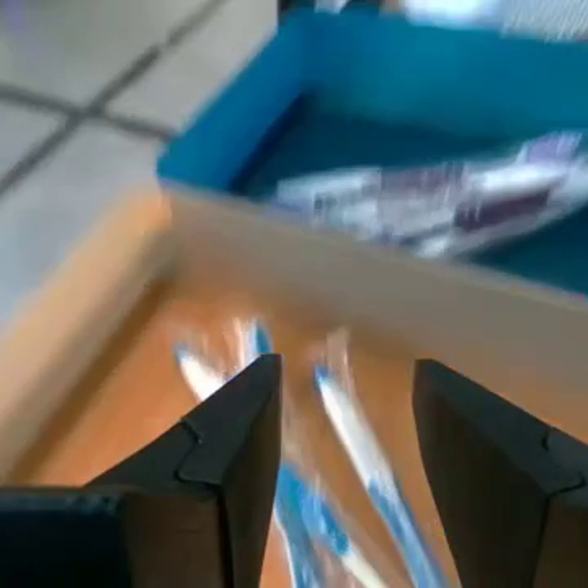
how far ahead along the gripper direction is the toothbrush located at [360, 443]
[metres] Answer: roughly 0.090 m
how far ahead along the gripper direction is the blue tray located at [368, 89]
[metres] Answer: roughly 0.287 m
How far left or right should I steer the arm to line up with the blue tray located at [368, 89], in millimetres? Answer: right by 32 mm
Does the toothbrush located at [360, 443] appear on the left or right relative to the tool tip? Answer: right
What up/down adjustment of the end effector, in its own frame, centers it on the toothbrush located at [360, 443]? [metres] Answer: down by 0.076 m
